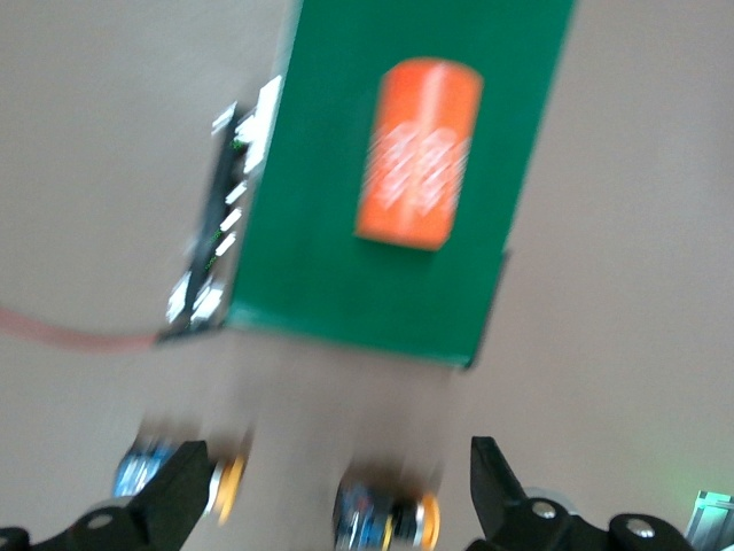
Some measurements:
Between the yellow button @ (391, 518) and the belt @ (344, 230), the one lying at greater depth is the yellow button.
In this photo, of the spot at (204, 366) and the spot at (474, 189), the one closer to the camera is the spot at (474, 189).
Measured from the camera, the spot at (143, 48) is 27.5 cm away.
